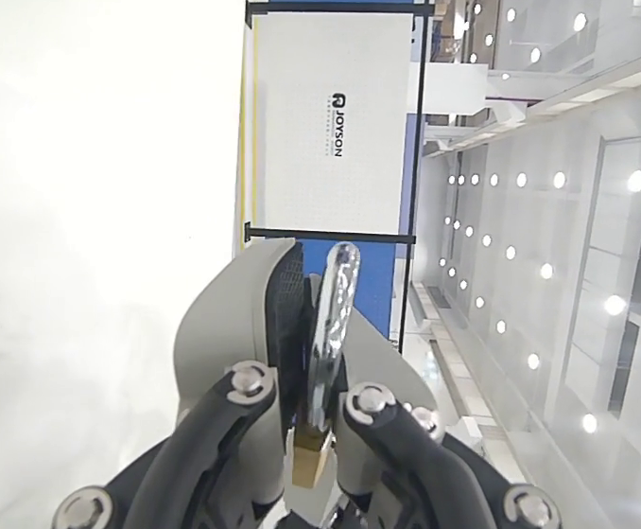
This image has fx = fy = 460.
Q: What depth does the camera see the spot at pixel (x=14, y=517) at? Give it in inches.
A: Roughly 9 in
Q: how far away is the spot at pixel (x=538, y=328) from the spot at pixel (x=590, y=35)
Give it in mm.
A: Roughly 4873 mm
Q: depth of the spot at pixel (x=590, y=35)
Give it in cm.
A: Roughly 647 cm
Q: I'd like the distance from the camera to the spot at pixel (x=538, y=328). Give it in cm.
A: Roughly 833 cm
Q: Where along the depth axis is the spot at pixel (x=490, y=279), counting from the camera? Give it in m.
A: Roughly 9.95 m
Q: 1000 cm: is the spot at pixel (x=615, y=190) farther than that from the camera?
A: No
